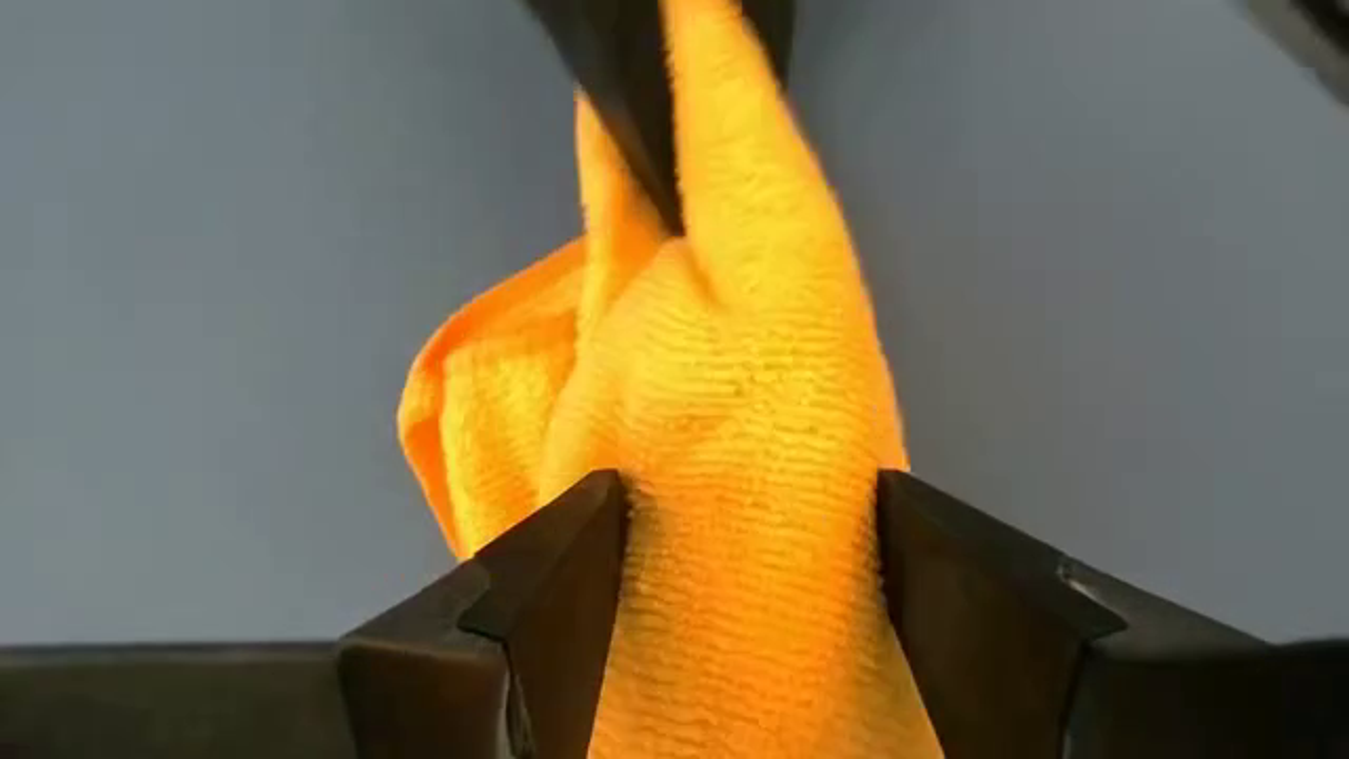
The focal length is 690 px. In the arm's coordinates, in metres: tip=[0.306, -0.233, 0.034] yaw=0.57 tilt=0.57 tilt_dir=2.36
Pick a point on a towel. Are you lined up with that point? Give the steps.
Towel: at (717, 441)
Spot straight below the gripper: (743, 504)
Gap right in the picture ~ -0.004 m
Gap up in the picture ~ 0.011 m
Picture right, in the arm's axes = (cos(yaw), sin(yaw)) = (cos(0.57), sin(0.57)) = (0.842, 0.540)
Picture up, in the arm's axes = (-sin(yaw), cos(yaw)) = (-0.540, 0.842)
Move = gap right * picture right + gap up * picture up = -0.004 * (0.842, 0.540) + 0.011 * (-0.540, 0.842) = (-0.009, 0.007) m
New position = tip + move = (0.306, -0.233) + (-0.009, 0.007) = (0.297, -0.226) m
Length of the move = sqrt((-0.009)**2 + 0.007**2) = 0.011 m
Lined up (within 0.02 m)? 0.011 < 0.02, so yes
